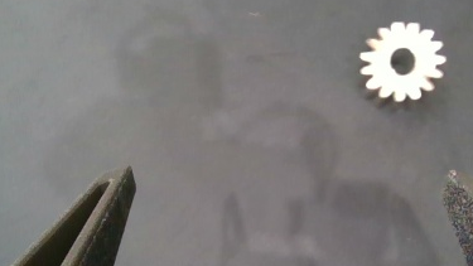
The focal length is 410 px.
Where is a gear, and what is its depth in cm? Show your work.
Position in the image: (404, 46)
Edges: (397, 21), (408, 96)
Apparent size = √((408 − 397)² + (96 − 21)²) = 76 px
Actual size ≈ 4.0 cm
Distance from the camera = focal length × actual size / apparent size = 410 × 4.0 / 76 = 21.6 cm
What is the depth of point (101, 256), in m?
0.10
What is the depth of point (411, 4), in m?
0.24
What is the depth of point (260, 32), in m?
0.25
